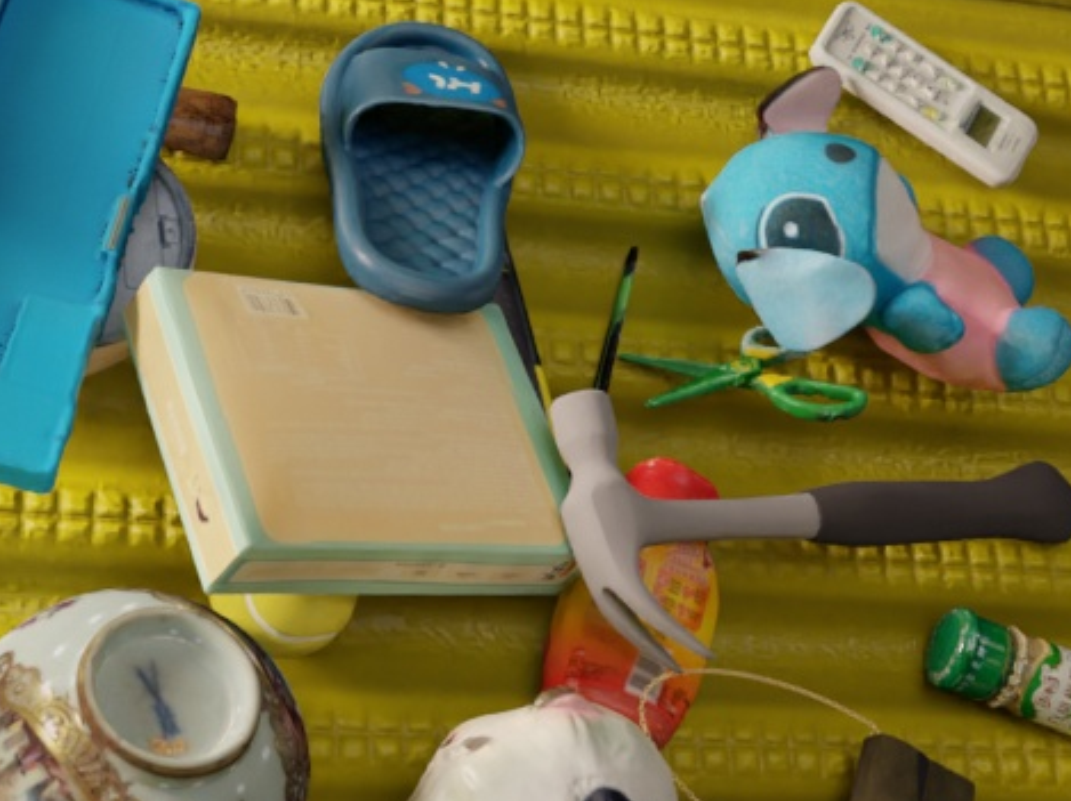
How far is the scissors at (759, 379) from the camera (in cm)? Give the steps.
Edges: (620, 356), (866, 404)
Real size across the line of sight ≈ 12.5 cm
Size in pixels = √((866 − 620)² + (404 − 356)²) = 251 px
Focal length ≈ 2100 px
Depth = focal length × real size ÷ size in pixels = 2100 × 12.5 ÷ 251 = 104.6 cm
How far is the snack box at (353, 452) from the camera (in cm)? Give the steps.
Edges: (155, 431), (550, 431)
Real size across the line of sight ≈ 17.3 cm
Size in pixels = 550 − 155 = 395 px
Depth = focal length × real size ÷ size in pixels = 2100 × 17.3 ÷ 395 = 92.0 cm
